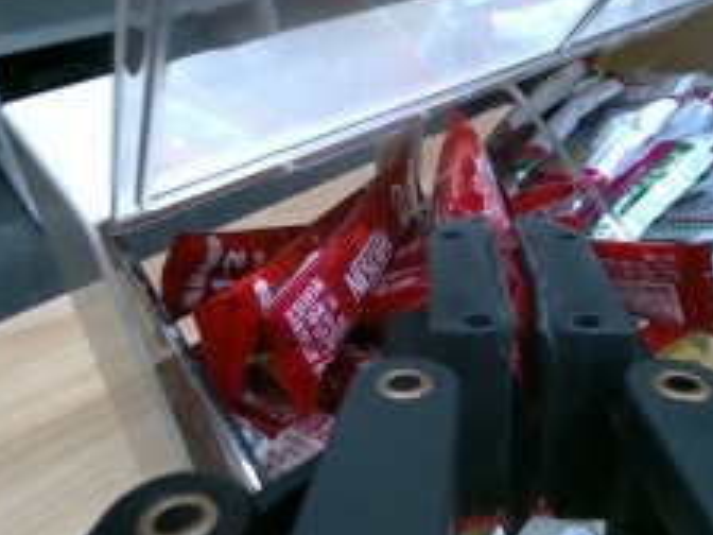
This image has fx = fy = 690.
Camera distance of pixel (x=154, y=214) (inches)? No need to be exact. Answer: 6 in.
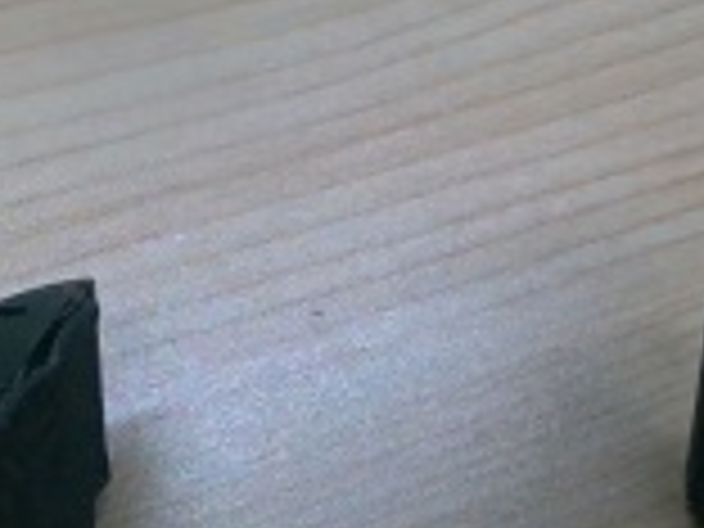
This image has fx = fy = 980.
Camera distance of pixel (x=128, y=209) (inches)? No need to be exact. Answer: 5 in.
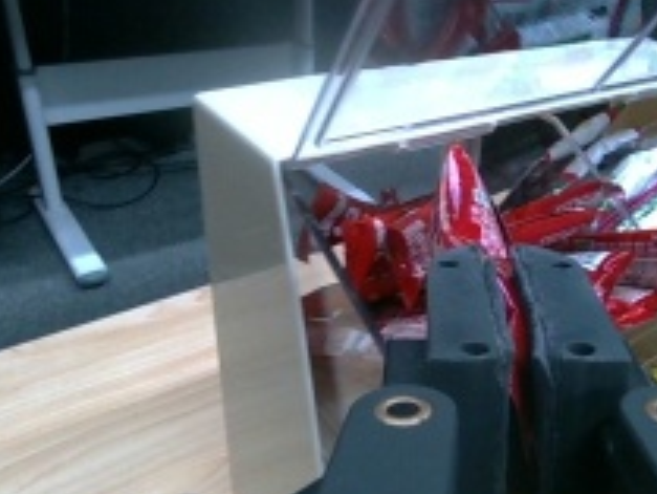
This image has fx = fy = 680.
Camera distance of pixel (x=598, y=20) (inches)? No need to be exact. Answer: 8 in.
